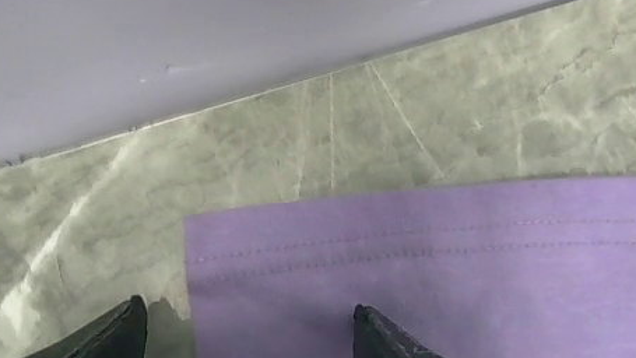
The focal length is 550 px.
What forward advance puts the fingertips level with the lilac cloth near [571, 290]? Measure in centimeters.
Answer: 0.8 centimeters
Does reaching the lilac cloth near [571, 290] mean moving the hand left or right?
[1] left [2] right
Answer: [2]
